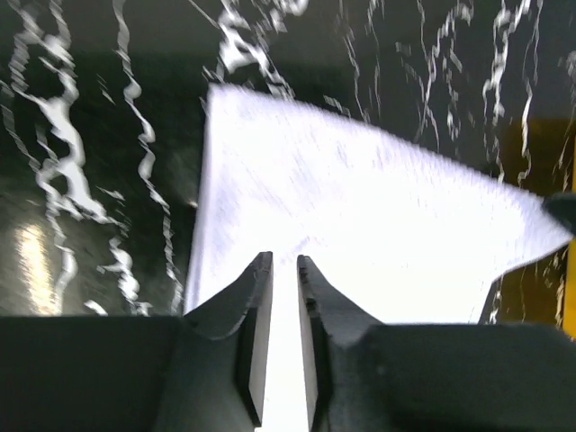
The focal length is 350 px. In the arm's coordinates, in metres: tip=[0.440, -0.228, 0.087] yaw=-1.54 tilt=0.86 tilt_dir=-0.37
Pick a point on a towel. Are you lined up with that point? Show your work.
Towel: pixel (412, 233)
Spot straight below the gripper: (236, 240)
Offset right in the image ≈ 0.123 m
Offset up in the image ≈ 0.001 m
Image right, in the arm's axes = (cos(yaw), sin(yaw)) = (cos(-1.54), sin(-1.54)) = (0.031, -1.000)
Image up, in the arm's axes = (-sin(yaw), cos(yaw)) = (1.000, 0.031)
Move = offset right × image right + offset up × image up = 0.123 × (0.031, -1.000) + 0.001 × (1.000, 0.031) = (0.005, -0.123) m
New position = tip + move = (0.440, -0.228) + (0.005, -0.123) = (0.445, -0.351) m
Length of the move = √(0.005² + (-0.123)²) = 0.123 m
Lined up (within 0.02 m)? 0.123 ≥ 0.02, so no
